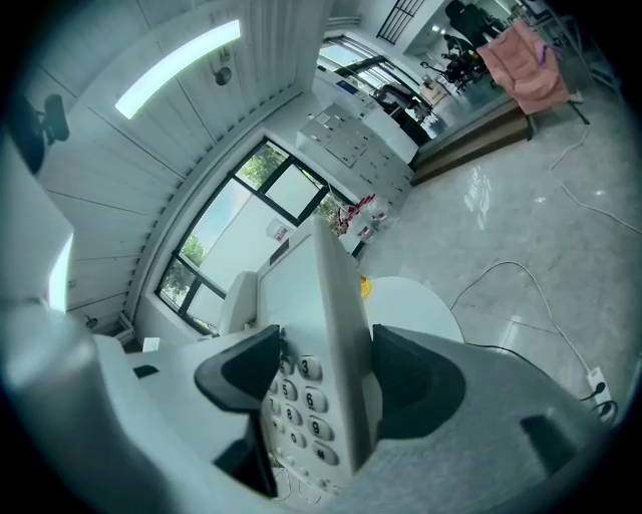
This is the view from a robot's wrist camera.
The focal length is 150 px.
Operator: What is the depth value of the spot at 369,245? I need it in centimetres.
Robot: About 230.0 centimetres from the camera.
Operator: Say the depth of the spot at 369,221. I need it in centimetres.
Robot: Around 229.5 centimetres.
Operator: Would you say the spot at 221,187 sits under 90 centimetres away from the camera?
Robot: No
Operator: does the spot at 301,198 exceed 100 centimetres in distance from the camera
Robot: Yes
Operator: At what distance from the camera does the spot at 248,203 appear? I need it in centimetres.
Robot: Roughly 244.2 centimetres.
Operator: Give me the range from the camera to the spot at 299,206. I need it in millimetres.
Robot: Around 2651 millimetres.
